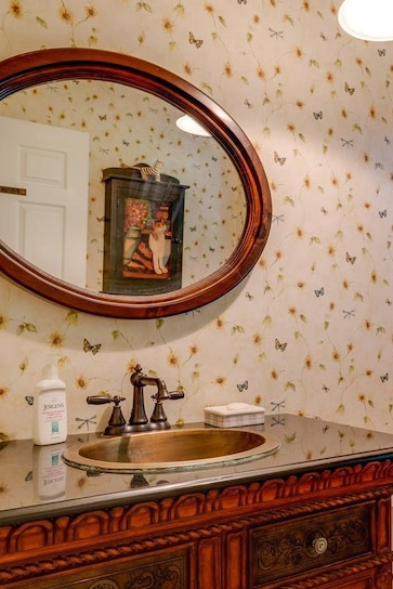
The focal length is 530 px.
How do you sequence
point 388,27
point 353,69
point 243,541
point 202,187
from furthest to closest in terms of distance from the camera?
1. point 353,69
2. point 202,187
3. point 388,27
4. point 243,541

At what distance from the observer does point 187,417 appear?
5.08 ft

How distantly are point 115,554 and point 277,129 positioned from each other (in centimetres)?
140

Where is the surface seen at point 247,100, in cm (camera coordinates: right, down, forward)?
(17, -62, 175)

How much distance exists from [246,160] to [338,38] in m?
0.68

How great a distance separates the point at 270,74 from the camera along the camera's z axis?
1.80 m

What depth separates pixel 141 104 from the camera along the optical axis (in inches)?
61.7

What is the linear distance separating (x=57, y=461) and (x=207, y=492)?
0.35 metres

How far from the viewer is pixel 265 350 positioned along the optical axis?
1.70 meters

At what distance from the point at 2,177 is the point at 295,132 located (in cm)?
96

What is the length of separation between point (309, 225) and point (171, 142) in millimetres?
554

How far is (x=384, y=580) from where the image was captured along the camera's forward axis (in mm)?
1176

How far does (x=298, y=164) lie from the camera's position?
5.99 ft

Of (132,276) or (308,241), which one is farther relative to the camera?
(308,241)

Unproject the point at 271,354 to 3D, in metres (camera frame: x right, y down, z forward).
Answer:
(0.25, 0.20, 1.71)

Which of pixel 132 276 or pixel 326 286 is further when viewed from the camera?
pixel 326 286

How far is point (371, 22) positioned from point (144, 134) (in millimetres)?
661

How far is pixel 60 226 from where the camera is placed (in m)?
1.43

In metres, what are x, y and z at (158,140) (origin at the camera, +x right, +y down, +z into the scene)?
(-0.10, -0.44, 1.58)

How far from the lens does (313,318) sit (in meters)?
1.81

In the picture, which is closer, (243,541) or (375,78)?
(243,541)

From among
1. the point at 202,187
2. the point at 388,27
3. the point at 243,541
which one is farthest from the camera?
the point at 202,187

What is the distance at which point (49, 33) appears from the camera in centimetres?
147
